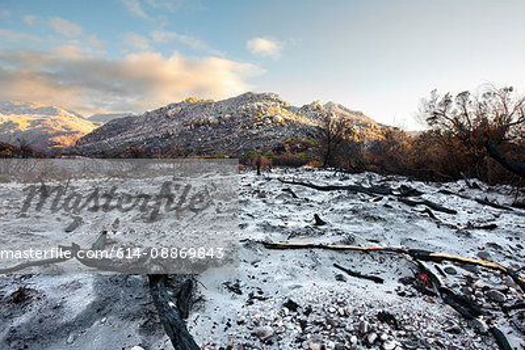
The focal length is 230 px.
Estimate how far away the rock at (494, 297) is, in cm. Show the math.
Opposite edges: (486, 291), (505, 301)
Real size ≈ 16.8 cm
Size in the image = sqrt((505 - 486)^2 + (301 - 291)^2) = 21 px
Distance from the camera = focal length * real size / size in the image = 230 * 16.8 / 21 = 184.0 cm
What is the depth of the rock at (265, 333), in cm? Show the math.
Opposite edges: (254, 332), (274, 332)
Real size ≈ 12.5 cm
Size in the image = 274 - 254 = 20 px
Distance from the camera = focal length * real size / size in the image = 230 * 12.5 / 20 = 143.8 cm
